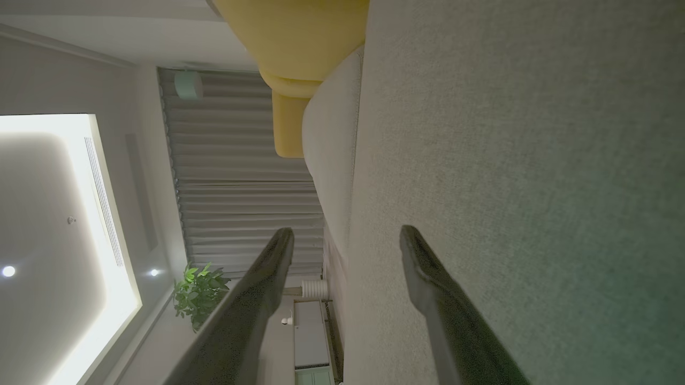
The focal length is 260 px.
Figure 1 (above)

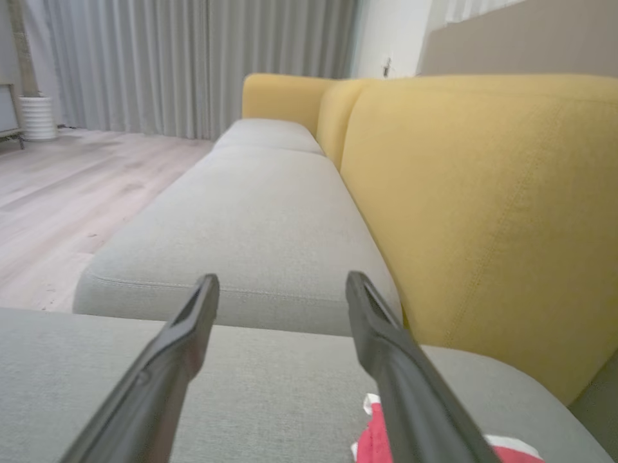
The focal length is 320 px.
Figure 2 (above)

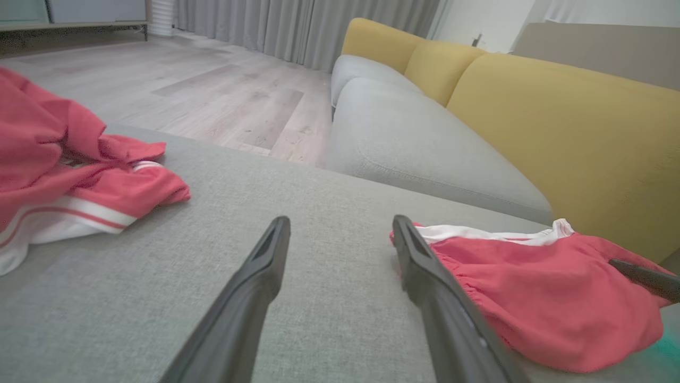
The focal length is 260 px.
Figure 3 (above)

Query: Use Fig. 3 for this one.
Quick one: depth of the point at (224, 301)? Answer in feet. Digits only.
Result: 0.2
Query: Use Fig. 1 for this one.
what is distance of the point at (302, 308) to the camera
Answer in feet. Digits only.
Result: 10.3
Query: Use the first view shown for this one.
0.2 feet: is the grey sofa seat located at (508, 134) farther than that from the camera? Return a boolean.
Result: True
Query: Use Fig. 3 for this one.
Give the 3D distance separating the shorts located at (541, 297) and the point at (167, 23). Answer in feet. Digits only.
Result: 11.4
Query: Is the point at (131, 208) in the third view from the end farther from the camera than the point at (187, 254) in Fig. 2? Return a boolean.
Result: True
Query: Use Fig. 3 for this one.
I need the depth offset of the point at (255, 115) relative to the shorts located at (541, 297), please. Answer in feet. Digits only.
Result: 4.2
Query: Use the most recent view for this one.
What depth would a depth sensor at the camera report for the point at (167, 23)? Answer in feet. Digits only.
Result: 8.1
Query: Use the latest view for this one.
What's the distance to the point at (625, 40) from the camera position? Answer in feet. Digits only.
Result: 3.0
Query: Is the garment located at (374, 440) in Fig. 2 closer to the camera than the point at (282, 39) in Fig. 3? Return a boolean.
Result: True
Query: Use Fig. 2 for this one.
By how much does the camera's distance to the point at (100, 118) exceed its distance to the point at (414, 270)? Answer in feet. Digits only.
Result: 8.9
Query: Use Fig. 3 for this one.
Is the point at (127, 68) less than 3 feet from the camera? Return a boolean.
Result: False
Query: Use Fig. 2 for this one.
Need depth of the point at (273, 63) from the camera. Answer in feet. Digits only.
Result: 10.7
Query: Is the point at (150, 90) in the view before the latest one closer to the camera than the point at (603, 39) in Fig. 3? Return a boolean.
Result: False
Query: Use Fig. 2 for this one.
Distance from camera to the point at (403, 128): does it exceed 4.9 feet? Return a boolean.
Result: False
